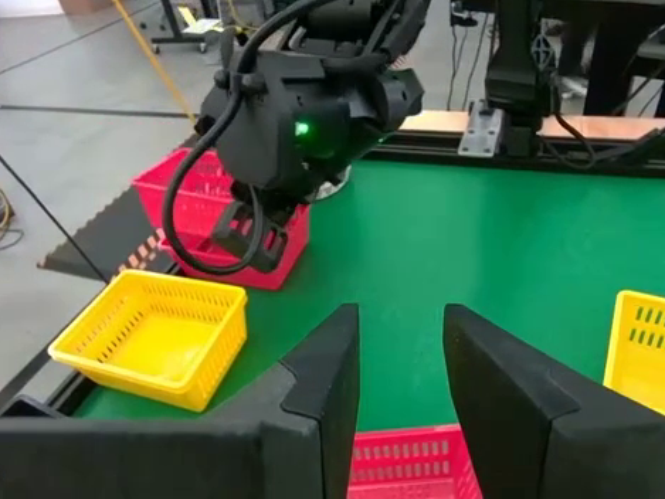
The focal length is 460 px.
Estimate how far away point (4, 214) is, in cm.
234.6
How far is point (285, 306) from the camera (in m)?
0.501
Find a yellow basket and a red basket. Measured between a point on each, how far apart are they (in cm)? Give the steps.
Yellow basket: pixel (153, 340), depth ~ 47.6 cm
Red basket: pixel (199, 213), depth ~ 46.2 cm
Gap across the image ~ 14.2 cm
Depth gap = 47.6 - 46.2 = 1.4 cm
Distance = sqrt(gap across the image**2 + depth gap**2) = sqrt(14.2**2 + 1.4**2) = 14.3 cm
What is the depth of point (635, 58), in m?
0.783
